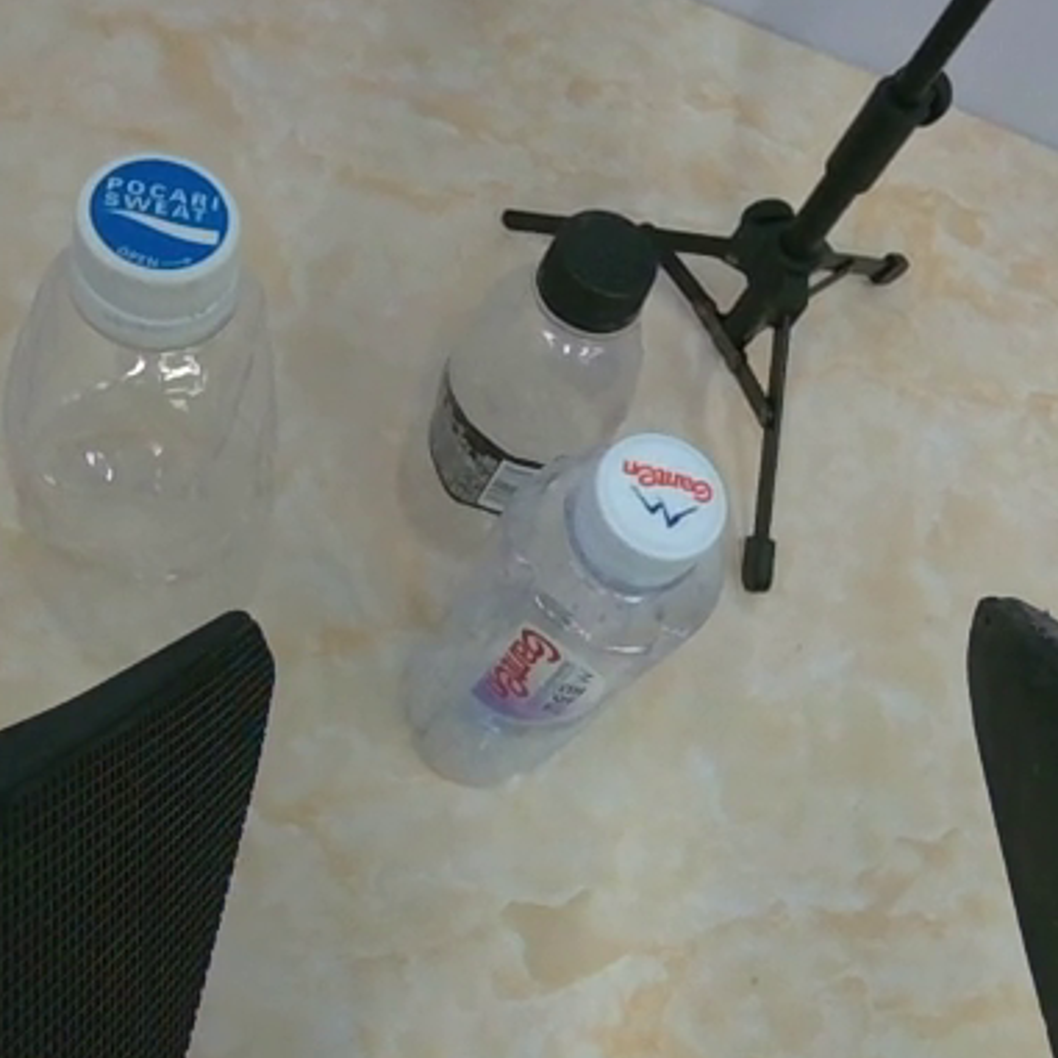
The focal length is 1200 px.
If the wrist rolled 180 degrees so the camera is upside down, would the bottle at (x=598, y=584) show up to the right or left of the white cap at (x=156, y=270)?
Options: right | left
left
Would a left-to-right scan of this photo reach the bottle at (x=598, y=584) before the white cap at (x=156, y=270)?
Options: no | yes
no
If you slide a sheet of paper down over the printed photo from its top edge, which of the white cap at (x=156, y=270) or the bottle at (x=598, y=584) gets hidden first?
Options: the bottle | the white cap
the white cap
